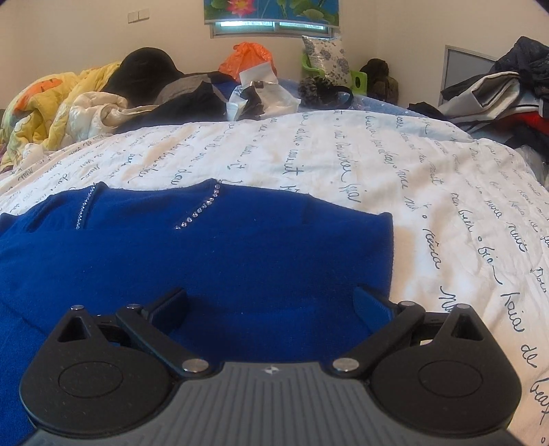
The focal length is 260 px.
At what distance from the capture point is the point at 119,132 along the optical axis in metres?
0.551

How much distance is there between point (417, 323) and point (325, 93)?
2.666 ft

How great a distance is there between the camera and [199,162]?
326 mm

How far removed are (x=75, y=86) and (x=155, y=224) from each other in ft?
2.690

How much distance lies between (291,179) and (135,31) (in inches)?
82.65

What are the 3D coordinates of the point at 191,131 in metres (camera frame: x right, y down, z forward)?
(-0.154, -0.189, 0.452)

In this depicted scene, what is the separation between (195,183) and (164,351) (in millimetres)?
238

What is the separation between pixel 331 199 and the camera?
235mm

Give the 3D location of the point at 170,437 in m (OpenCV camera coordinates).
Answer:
(-0.018, 0.038, 0.032)

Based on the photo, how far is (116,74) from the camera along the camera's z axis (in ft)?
2.101

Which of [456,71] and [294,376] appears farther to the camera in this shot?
[456,71]

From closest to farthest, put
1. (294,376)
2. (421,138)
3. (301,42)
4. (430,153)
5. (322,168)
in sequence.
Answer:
(294,376) → (322,168) → (430,153) → (421,138) → (301,42)

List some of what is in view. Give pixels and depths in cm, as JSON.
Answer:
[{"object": "blue sweater", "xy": [213, 254], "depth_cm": 17.8}, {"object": "script-printed sheet", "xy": [429, 192], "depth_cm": 24.1}]

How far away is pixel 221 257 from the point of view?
6.90 inches

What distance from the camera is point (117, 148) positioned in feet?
1.388

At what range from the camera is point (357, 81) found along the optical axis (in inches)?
77.25

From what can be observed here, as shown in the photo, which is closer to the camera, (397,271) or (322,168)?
(397,271)

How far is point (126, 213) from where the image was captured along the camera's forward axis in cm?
22.4
